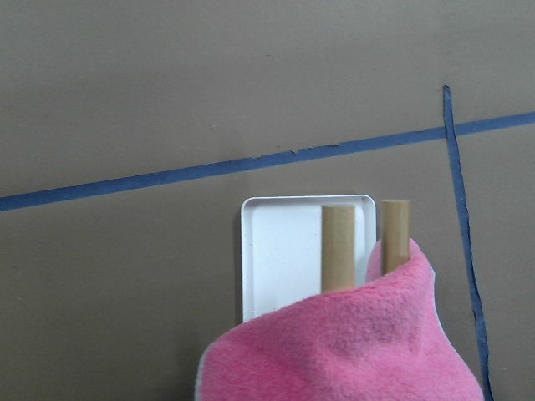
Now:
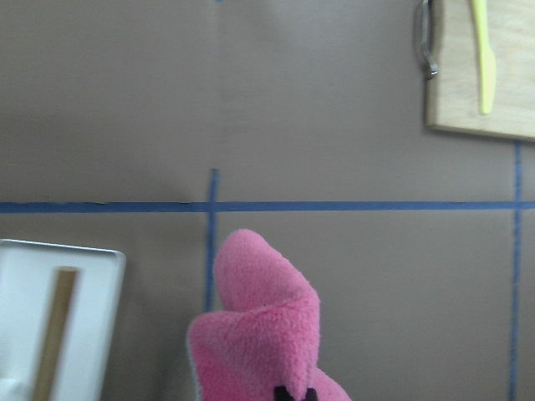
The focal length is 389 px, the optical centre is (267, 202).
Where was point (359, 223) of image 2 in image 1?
out of view
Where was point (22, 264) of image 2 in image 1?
[270, 223]
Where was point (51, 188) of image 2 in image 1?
[282, 136]
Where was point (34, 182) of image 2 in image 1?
[265, 133]
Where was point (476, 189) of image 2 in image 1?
out of view
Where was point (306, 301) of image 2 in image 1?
moved
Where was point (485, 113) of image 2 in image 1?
out of view
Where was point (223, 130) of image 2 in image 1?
[449, 38]
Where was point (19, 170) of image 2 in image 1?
[248, 121]
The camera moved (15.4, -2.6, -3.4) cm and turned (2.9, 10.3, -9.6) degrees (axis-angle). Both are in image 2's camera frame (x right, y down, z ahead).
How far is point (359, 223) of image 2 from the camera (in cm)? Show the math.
Match in image 1: out of view, so can't triangulate
Depth: about 43.4 cm
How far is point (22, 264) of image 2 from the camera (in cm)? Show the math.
Match in image 1: (270, 223)
Lens distortion: small
With the camera's turn undone = (270, 223) rotated by (-2.9, -10.3, 9.6) degrees = (194, 238)
Parallax in x = 194 - 22 = 172 px
Pixels from centre = 194 - 267 = -73 px
Depth = (focal length * move right - pixels from centre * move ahead) / parallax = (389 * 15.4 - (-73) * (-3.4)) / 172 = (5990.6 - 248.2) / 172 = 5742.4 / 172 = 33.4 cm
